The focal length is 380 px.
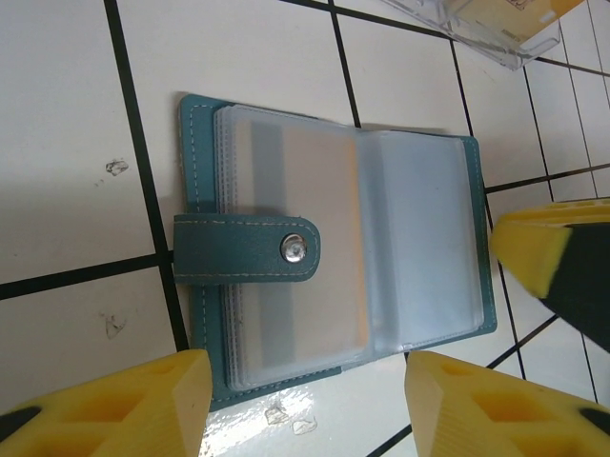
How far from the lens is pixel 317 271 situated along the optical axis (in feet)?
0.458

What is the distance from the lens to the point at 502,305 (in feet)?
0.759

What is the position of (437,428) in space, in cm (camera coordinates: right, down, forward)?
(2.6, 3.9, 7.3)

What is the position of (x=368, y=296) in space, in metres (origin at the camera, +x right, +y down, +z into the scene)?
(0.026, 0.027, 0.152)

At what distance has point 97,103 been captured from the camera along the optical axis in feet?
0.372

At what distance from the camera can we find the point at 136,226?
4.55 inches

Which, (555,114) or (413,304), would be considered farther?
(555,114)

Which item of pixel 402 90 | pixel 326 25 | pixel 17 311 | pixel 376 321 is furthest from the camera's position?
pixel 402 90

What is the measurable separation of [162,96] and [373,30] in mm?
122

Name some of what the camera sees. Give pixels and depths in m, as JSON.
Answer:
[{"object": "card holder", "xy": [343, 239], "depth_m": 0.148}, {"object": "strap", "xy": [246, 260], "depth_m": 0.118}, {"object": "pale peach card", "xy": [329, 305], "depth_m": 0.141}]

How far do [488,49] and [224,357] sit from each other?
0.866ft

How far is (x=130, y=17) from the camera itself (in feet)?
0.401

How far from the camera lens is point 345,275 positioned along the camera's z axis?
0.482ft

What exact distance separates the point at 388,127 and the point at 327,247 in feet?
0.270

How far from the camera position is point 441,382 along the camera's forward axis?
0.072m

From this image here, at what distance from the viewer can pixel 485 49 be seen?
0.256 meters

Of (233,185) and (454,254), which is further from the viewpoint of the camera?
(454,254)

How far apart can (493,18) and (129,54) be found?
0.223 metres
